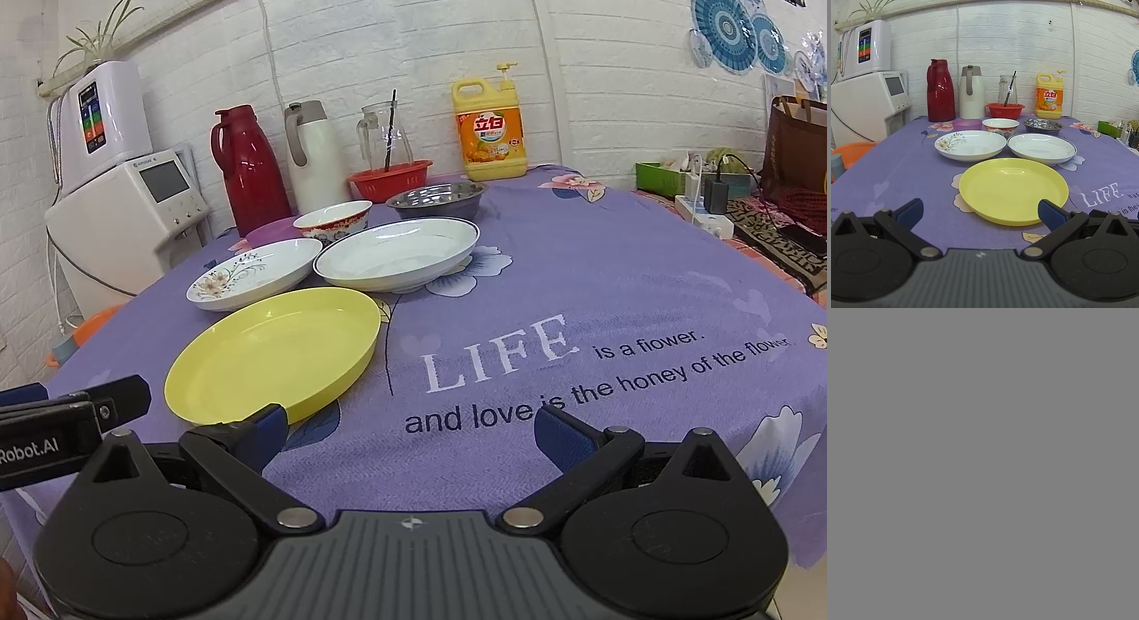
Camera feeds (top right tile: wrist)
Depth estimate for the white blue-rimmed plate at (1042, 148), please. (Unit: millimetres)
456 mm
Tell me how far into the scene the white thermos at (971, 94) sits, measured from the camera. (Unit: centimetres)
74.0 cm
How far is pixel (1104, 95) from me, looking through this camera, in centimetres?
90.3 cm
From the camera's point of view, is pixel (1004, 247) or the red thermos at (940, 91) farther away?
The red thermos at (940, 91)
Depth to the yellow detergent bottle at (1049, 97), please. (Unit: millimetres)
811 mm
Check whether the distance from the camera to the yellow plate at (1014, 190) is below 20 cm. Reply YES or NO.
NO
